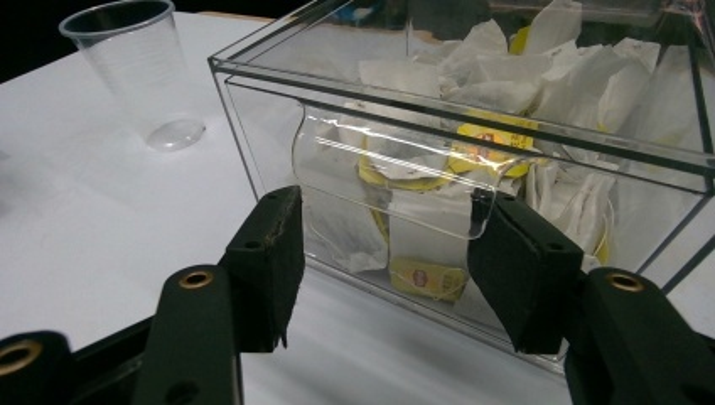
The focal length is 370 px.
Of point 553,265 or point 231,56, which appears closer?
point 553,265

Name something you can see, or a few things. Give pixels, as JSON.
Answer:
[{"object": "tea bags", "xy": [582, 83]}, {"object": "clear box", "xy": [260, 118]}]

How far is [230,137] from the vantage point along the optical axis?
29.6 cm

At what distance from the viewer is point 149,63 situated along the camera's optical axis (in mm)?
240

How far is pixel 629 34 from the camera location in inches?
8.31

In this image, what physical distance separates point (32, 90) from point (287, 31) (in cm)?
39.2

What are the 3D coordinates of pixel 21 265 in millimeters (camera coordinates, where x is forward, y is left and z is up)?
(217, 200, -38)

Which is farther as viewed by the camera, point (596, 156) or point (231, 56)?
point (231, 56)

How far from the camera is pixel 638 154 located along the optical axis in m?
0.079

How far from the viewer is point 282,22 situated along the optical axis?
0.507 ft

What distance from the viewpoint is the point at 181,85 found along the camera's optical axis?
265 millimetres

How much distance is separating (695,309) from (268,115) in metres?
0.206

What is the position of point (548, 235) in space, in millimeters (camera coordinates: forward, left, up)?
(73, -38, -7)

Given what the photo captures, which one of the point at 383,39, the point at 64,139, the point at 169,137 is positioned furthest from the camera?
the point at 64,139

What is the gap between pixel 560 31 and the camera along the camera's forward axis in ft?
0.733

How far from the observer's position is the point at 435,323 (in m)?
0.172

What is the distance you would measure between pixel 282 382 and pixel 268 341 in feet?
0.330

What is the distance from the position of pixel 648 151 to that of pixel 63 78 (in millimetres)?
522
